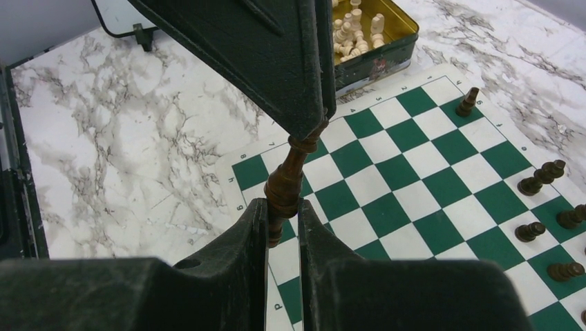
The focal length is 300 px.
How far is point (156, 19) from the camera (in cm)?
9.5
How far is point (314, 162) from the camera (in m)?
0.35
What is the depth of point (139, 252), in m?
0.33
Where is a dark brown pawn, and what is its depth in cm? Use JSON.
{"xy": [528, 231], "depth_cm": 27.3}
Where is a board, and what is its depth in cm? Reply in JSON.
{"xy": [416, 169], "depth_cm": 33.0}
